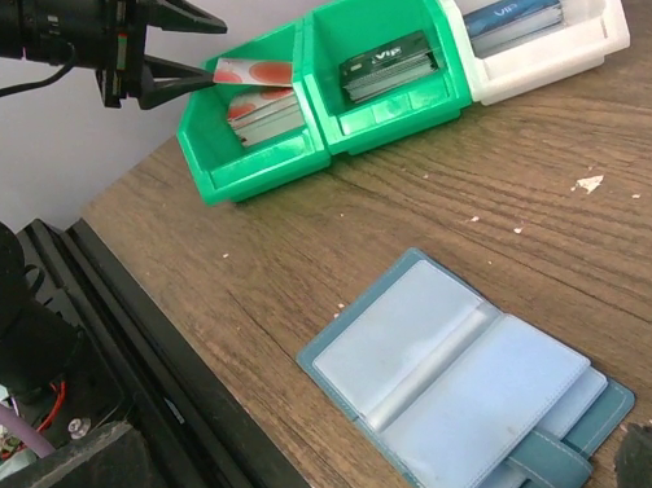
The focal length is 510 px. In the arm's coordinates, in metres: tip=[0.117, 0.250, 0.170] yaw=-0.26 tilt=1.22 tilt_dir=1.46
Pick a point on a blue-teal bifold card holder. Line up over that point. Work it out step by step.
Blue-teal bifold card holder: at (489, 413)
Where the gripper would land: below the image
Error right in the image ≈ 0.001 m
Error up in the image ≈ 0.076 m
Image right, in the arm's axes = (cos(yaw), sin(yaw)) = (cos(-0.26), sin(-0.26)) = (0.966, -0.257)
Image up, in the arm's axes = (-sin(yaw), cos(yaw)) = (0.257, 0.966)
Move = error right × image right + error up × image up = 0.001 × (0.966, -0.257) + 0.076 × (0.257, 0.966) = (0.020, 0.073) m
Target = tip + move = (0.117, 0.250) + (0.020, 0.073) = (0.137, 0.323) m
Length of the move = √(0.020² + 0.073²) = 0.076 m
Lined up to begin with (within 0.02 m)? 0.076 ≥ 0.02, so no
